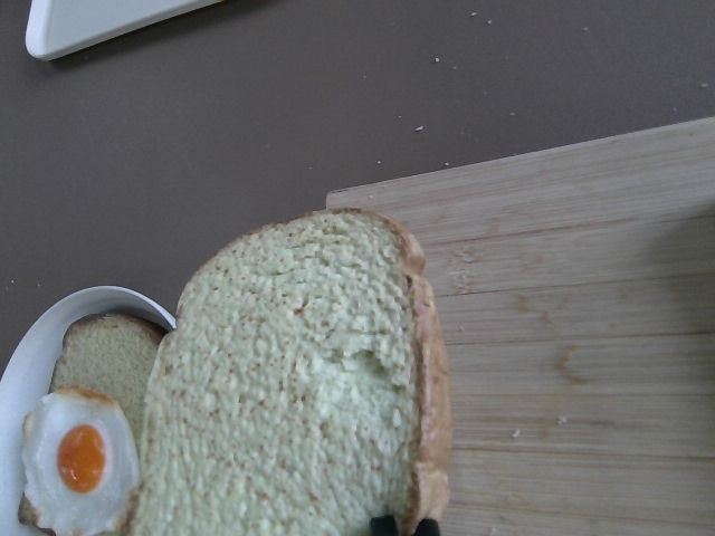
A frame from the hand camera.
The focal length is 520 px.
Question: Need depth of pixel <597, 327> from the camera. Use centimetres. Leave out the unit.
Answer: 21.1

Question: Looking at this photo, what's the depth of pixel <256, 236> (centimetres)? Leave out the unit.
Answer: 19.3

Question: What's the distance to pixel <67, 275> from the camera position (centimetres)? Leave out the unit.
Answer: 39.5

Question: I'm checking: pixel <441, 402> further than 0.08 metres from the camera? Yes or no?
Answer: yes

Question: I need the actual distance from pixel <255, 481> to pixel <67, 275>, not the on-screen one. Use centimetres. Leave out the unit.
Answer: 30.3

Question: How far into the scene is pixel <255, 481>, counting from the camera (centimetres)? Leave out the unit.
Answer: 16.6

